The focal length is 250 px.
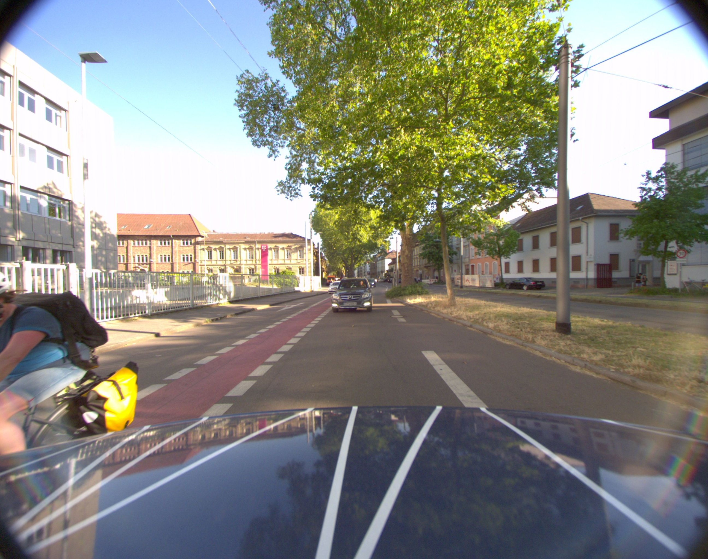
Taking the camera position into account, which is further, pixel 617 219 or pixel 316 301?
pixel 617 219

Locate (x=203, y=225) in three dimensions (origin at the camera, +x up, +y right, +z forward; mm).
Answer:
(13777, -37027, 60429)

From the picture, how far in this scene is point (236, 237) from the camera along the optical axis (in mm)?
56423

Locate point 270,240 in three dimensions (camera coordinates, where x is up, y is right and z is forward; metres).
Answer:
(9.19, -18.84, 54.79)

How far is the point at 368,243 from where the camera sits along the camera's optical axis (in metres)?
61.7

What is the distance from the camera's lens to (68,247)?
83.8ft

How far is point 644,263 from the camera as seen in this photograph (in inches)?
1076

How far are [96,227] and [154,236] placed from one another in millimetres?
28462

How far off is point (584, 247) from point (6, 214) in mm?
55068

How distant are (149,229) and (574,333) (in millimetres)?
70382

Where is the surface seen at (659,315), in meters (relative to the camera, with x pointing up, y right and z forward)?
(-1.34, 12.13, 9.92)

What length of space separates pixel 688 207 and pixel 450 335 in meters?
23.3

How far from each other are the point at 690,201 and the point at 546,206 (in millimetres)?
28790

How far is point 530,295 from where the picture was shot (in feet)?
60.0

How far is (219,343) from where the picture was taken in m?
6.97

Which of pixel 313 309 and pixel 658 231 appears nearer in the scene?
pixel 313 309

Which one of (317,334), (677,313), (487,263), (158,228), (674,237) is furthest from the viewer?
(158,228)

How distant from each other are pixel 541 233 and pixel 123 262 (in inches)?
3022

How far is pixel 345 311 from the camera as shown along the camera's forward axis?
10823mm

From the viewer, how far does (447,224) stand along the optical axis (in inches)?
380

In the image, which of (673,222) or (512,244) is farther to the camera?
(512,244)

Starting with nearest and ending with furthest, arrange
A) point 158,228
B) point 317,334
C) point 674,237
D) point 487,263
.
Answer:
point 317,334 < point 674,237 < point 487,263 < point 158,228

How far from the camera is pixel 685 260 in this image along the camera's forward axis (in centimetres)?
1661
